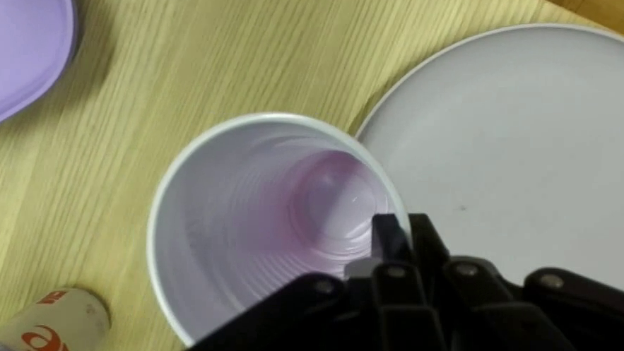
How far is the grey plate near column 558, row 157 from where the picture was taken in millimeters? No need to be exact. 353 mm
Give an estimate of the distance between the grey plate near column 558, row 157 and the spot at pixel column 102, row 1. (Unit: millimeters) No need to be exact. 322 mm
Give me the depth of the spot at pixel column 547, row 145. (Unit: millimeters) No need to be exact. 353 mm
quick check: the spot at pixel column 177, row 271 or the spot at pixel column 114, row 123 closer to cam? the spot at pixel column 177, row 271
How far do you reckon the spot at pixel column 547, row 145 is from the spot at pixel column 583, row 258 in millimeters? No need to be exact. 85 mm
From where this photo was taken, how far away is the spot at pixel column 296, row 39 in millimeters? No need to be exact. 349 mm
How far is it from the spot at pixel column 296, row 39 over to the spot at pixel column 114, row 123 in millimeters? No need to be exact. 137 mm
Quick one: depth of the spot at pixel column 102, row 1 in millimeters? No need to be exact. 347 mm
